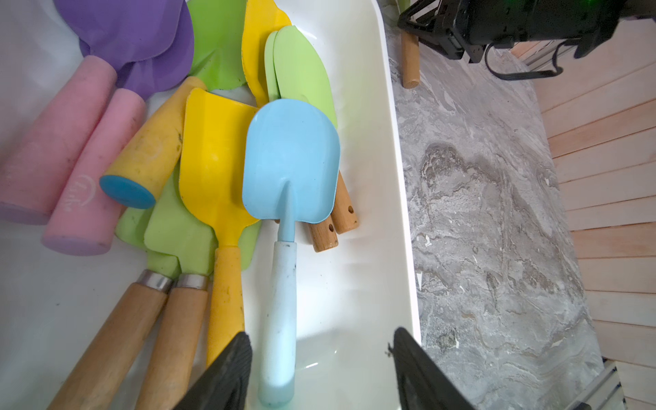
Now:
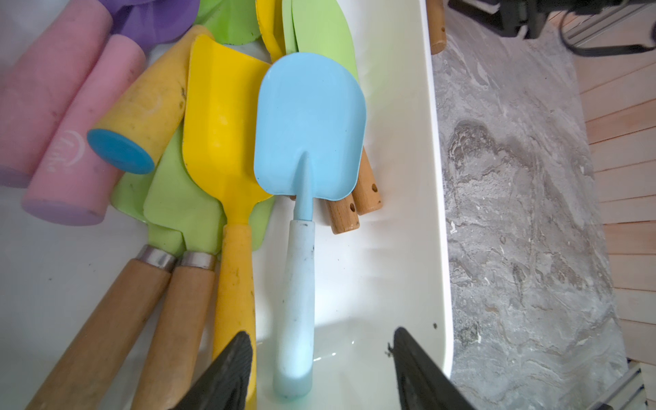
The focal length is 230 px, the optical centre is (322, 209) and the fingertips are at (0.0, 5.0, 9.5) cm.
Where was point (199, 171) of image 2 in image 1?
[193, 202]
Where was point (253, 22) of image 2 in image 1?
[240, 70]
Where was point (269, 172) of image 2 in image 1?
[255, 199]
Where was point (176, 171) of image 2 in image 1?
[172, 203]
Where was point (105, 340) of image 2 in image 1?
[110, 357]
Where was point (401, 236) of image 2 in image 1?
[376, 251]
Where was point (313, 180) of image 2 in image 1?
[295, 206]
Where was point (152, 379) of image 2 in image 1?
[152, 390]
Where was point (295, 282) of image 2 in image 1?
[278, 297]
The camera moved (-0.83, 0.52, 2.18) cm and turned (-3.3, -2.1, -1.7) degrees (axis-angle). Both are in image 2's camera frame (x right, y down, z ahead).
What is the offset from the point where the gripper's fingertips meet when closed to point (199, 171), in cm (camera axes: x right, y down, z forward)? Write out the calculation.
In image 1: (193, 202)
Lens distortion: small
With the camera's turn undone = (193, 202) rotated by (3.3, 2.1, 1.7) degrees = (204, 185)
Parallax in y = 185 - 171 = 14 px
Pixels from centre = 185 - 209 = -24 px
Depth = (focal length · move down - pixels from centre · move ahead) / parallax = (230 · 0.52 - (-24) · 2.18) / 14 = (119.6 - (-52.32)) / 14 = 171.92 / 14 = 12.3 cm
Right of the camera = (x - centre x) · depth / focal length = (199 - 322) · 12.3 / 230 = -6.6 cm
Down from the camera = (y - centre y) · depth / focal length = (171 - 209) · 12.3 / 230 = -2.0 cm
Offset = (right, down, depth) - fingertips = (-6.6, -2.0, 12.3) - (0.0, 5.0, 9.5) = (-6.6, -7.0, 2.8) cm
Between the fingers? no
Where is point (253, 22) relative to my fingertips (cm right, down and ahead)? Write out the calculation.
In image 1: (240, 70)
Lens distortion: small
With the camera's turn undone = (240, 70) rotated by (3.3, 2.1, 1.7) degrees = (251, 51)
Parallax in y = 51 - 22 = 29 px
Pixels from centre = 51 - 209 = -158 px
Depth = (focal length · move down - pixels from centre · move ahead) / parallax = (230 · 0.52 - (-158) · 2.18) / 29 = (119.6 - (-344.44)) / 29 = 464.04 / 29 = 16.0 cm
Right of the camera ≈ -4.8 cm
Down from the camera ≈ -12.3 cm
Offset = (right, down, depth) - fingertips = (-4.8, -12.3, 16.0) - (0.0, 5.0, 9.5) = (-4.8, -17.3, 6.5) cm
Between the fingers? no
